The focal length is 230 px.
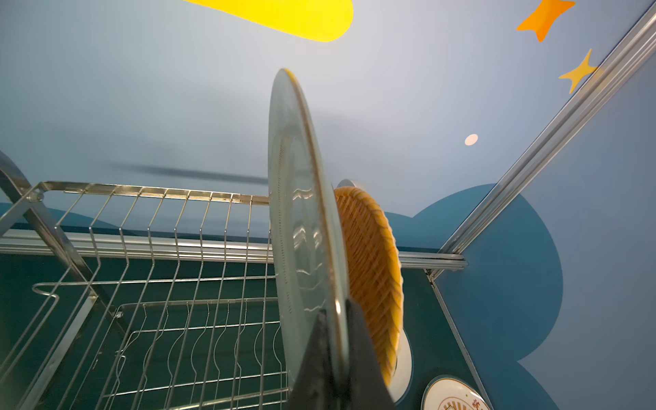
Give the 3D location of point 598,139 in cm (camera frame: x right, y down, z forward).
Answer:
(47.9, -8.5, 40.6)

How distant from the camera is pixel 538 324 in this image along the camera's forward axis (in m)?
0.45

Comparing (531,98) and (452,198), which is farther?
(452,198)

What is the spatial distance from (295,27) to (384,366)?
34.9cm

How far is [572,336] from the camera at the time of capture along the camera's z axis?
1.330 ft

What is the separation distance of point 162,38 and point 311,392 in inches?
15.32

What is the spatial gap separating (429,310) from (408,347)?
137 millimetres

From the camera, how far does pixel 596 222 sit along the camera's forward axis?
1.280ft

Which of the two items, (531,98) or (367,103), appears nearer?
(367,103)

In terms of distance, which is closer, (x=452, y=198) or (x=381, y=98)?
(x=381, y=98)

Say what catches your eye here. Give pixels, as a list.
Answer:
- woven orange plate [372,265]

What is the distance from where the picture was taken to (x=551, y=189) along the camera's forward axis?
18.39 inches

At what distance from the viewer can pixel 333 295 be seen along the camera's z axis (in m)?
0.08

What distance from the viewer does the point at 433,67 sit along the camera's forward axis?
36.0 centimetres

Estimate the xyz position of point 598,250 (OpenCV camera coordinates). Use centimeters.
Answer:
(45.4, 9.3, 38.5)

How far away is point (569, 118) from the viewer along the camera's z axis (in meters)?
0.44

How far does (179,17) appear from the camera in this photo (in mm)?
282

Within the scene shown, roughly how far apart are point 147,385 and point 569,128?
0.87 meters
